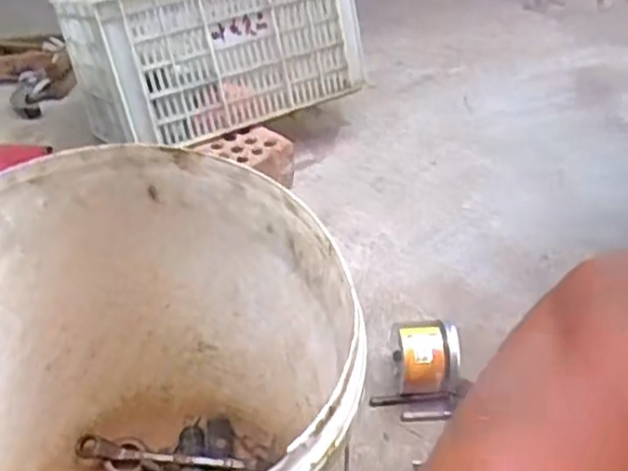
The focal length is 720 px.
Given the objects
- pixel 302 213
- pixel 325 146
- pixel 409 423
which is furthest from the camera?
pixel 325 146

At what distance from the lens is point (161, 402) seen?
77.6cm

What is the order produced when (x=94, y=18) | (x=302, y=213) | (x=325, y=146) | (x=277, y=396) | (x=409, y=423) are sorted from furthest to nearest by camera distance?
(x=325, y=146) > (x=94, y=18) > (x=409, y=423) > (x=277, y=396) > (x=302, y=213)

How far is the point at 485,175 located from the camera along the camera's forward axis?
46.59 inches

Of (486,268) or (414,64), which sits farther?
(414,64)

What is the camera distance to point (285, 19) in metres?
1.170

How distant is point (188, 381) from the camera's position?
29.82 inches

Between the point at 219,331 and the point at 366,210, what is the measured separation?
0.471 m

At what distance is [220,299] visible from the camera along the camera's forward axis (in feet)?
2.181

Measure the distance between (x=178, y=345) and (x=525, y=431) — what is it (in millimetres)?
526

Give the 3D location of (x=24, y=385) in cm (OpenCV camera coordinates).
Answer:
(-26.2, 13.6, 64.8)

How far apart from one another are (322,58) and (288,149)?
18.6 cm

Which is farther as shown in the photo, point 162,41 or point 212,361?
point 162,41

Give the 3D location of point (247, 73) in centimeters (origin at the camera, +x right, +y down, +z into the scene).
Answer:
(-10.7, -25.8, 117.0)

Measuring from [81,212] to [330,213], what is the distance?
51.8 centimetres

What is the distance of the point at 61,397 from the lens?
0.697m

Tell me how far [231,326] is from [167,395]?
15.0 cm

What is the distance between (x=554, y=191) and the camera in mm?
1180

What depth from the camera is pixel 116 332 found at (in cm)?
69.1

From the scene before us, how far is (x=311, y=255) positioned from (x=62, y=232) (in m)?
0.211

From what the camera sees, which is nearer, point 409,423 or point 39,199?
point 39,199

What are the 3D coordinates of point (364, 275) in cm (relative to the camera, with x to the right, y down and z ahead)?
(6.9, 5.4, 98.8)

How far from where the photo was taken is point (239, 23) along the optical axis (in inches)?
44.05
